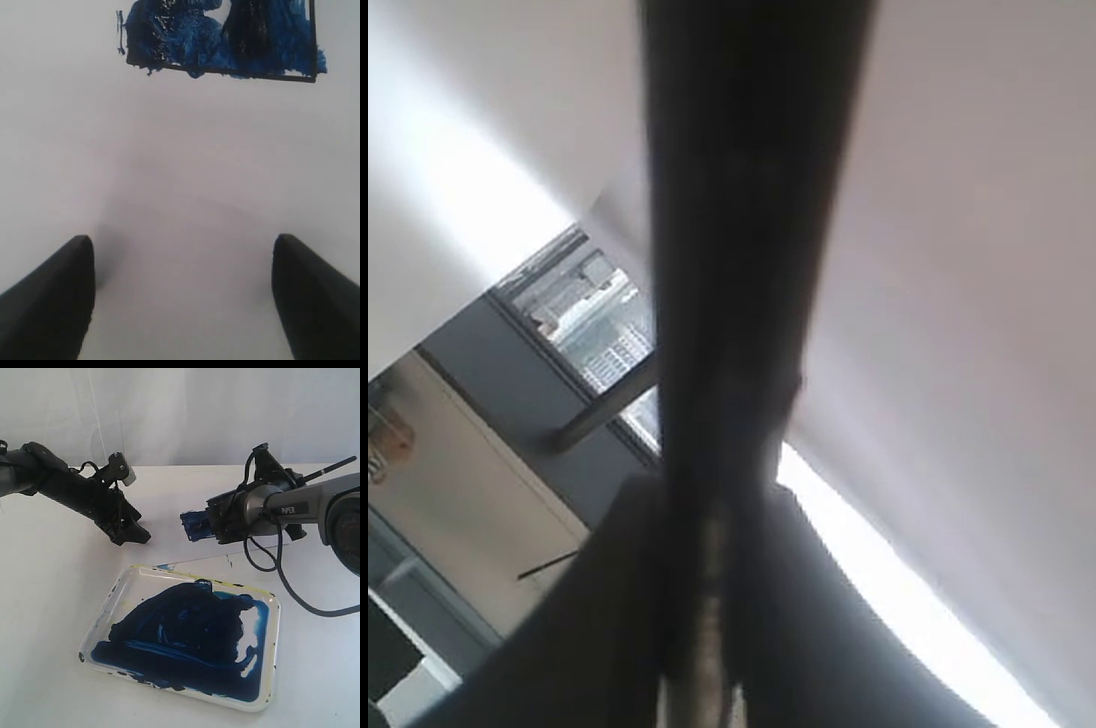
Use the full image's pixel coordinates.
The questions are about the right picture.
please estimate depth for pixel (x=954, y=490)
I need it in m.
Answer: 0.622 metres from the camera.
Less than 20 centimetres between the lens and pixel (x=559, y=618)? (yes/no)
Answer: yes
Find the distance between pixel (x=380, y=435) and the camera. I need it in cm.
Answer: Somewhere near 256.6 centimetres.
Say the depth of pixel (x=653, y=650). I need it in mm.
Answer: It's about 98 millimetres away.
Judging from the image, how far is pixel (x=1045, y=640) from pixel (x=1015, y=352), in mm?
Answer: approx 324 millimetres
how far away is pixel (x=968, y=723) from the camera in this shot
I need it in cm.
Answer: That's 7.0 centimetres.
